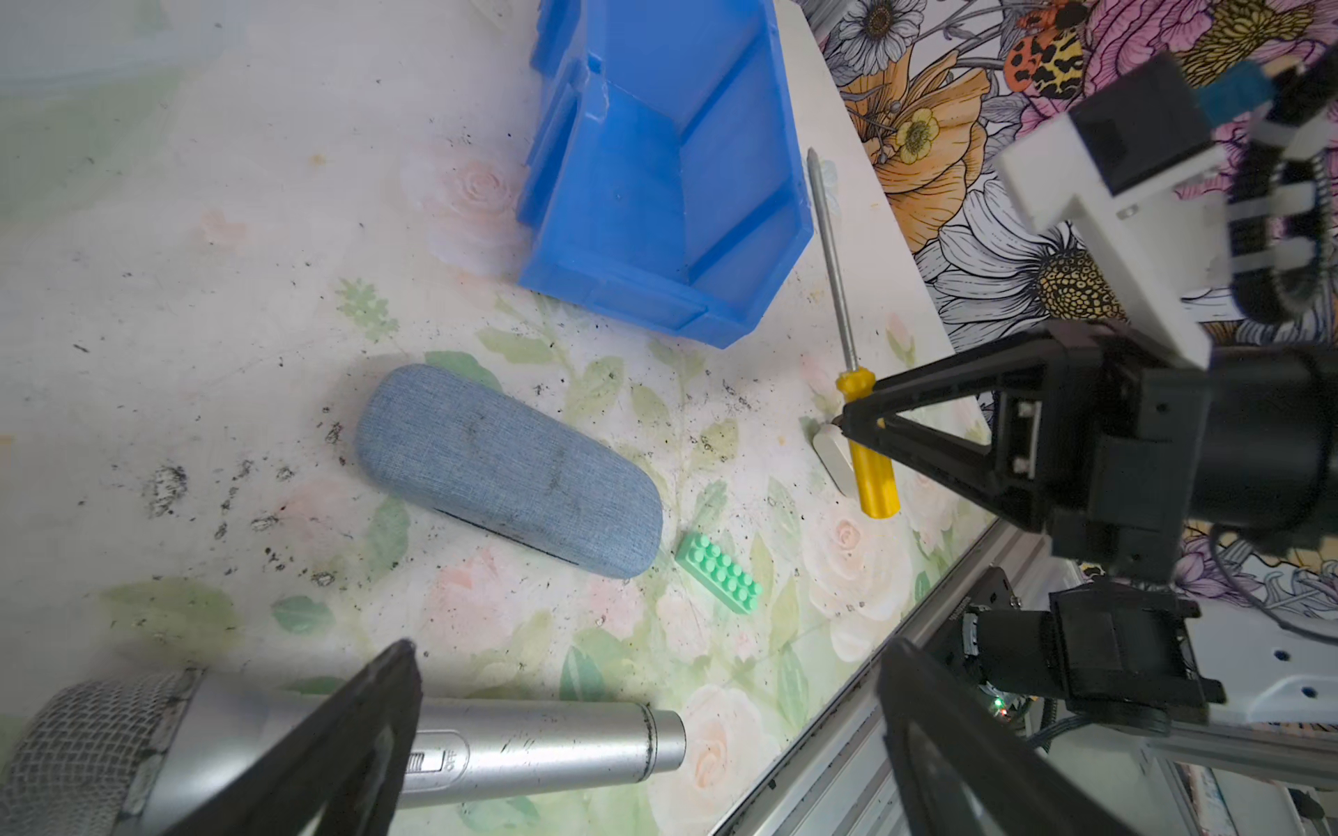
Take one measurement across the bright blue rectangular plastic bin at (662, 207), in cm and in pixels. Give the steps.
Physical size ≈ 17.6 cm
Opposite edges: (529, 173), (803, 173)
Size in pixels = 803 - 529 = 274 px
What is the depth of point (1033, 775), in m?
0.06
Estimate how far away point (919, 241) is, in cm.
70.5
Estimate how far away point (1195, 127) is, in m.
0.14
